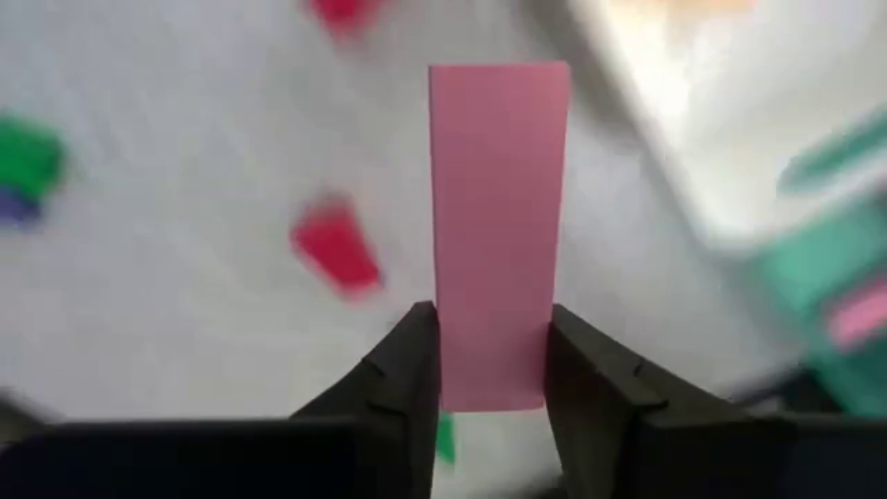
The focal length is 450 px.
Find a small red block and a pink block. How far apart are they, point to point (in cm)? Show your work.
Small red block: pixel (325, 234), depth ≈ 24.7 cm
Pink block: pixel (496, 103), depth ≈ 8.0 cm
Offset in the image plane ≈ 7.6 cm
Depth offset = 24.7 − 8.0 = 16.7 cm
Straight-line distance = √(offset in the image plane² + depth offset²) = √(7.6² + 16.7²) = 18.3 cm
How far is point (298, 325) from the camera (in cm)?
30.1
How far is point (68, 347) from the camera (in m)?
0.315
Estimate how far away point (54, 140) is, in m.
0.234
